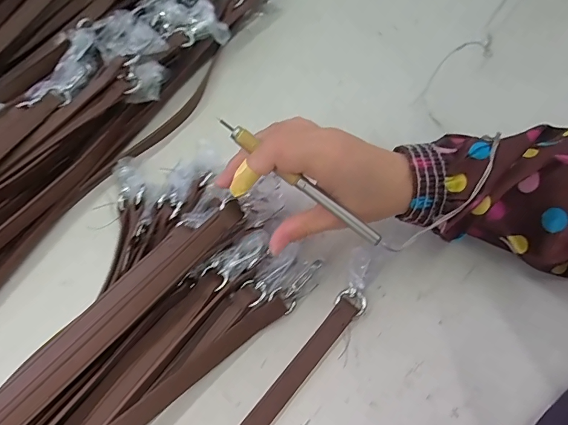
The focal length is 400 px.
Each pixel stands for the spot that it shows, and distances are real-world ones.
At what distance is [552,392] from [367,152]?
0.203m

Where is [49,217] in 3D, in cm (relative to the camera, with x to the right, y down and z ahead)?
(-21.6, 0.4, 36.8)

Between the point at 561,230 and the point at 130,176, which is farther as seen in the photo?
the point at 130,176

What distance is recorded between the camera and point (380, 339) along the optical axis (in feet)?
0.983

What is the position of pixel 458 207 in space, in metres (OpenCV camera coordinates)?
(0.122, -0.004, 0.278)

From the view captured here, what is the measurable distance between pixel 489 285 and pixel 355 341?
11.7 centimetres

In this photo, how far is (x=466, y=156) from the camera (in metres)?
0.282

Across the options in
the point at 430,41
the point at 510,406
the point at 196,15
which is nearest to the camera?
the point at 510,406

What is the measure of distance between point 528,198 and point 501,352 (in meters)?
0.112

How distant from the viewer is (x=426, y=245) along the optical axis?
1.092 feet

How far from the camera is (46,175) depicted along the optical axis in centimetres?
37.0

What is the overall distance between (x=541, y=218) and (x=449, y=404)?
0.144 m

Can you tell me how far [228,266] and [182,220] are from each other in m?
0.057

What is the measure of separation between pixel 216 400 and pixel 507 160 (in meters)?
0.265

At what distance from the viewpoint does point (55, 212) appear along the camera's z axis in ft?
1.215

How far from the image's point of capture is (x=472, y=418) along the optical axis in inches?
10.46

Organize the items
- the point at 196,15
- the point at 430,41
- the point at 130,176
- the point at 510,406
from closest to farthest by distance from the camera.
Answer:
the point at 510,406, the point at 130,176, the point at 196,15, the point at 430,41

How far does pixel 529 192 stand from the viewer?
0.919 ft

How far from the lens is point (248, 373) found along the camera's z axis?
0.290 m

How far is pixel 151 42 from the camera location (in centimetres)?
41.0

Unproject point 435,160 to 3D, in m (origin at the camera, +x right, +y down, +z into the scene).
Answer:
(0.108, -0.037, 0.283)

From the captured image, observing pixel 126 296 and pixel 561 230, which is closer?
pixel 561 230

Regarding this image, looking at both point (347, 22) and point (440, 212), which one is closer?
point (440, 212)
